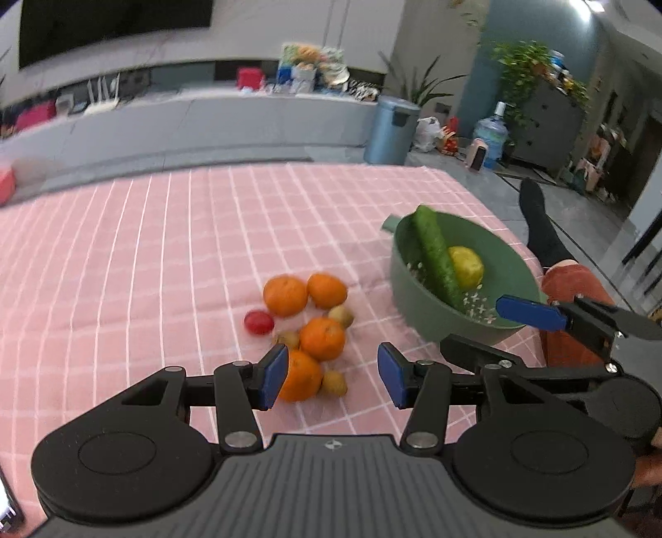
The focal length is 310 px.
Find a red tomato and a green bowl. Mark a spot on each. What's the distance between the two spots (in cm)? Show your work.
Red tomato: at (259, 322), depth ≈ 28.9 cm
Green bowl: at (513, 271), depth ≈ 36.2 cm
Offset in the image plane ≈ 31.7 cm
Depth offset = 36.2 − 28.9 = 7.3 cm
Straight-line distance = √(offset in the image plane² + depth offset²) = √(31.7² + 7.3²) = 32.5 cm
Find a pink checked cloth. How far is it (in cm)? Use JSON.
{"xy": [145, 257], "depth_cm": 34.4}
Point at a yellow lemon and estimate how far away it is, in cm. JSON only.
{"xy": [466, 267], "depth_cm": 35.7}
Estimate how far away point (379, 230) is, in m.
0.473
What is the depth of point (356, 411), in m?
0.261
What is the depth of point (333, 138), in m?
1.741
